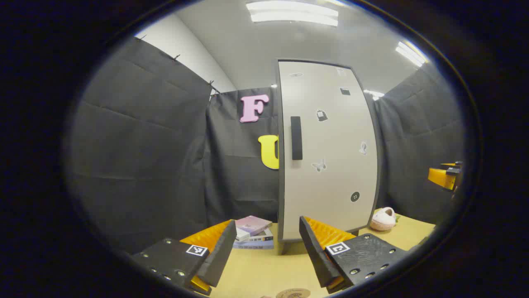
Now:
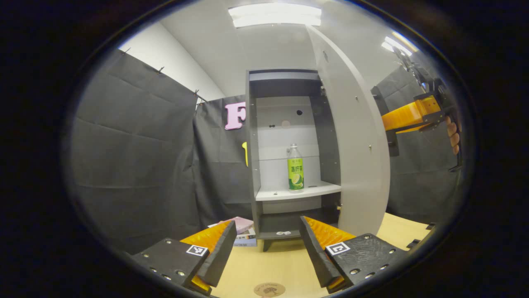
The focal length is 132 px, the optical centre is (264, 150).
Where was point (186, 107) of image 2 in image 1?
[199, 97]
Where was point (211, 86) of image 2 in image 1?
[224, 79]
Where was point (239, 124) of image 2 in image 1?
[256, 117]
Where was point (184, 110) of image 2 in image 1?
[197, 100]
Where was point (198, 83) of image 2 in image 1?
[211, 75]
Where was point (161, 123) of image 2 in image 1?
[172, 111]
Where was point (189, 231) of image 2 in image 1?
[192, 230]
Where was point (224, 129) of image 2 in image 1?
[239, 121]
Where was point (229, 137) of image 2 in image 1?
[244, 130]
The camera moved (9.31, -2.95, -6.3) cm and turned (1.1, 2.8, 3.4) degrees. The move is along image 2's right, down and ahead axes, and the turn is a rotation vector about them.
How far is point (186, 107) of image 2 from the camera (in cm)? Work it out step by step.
Match in image 1: (199, 97)
Lens distortion: too large to triangulate
Depth by eye ≈ 121.9 cm
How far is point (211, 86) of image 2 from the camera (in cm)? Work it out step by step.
Match in image 1: (224, 79)
Lens distortion: too large to triangulate
Depth by eye ≈ 259.1 cm
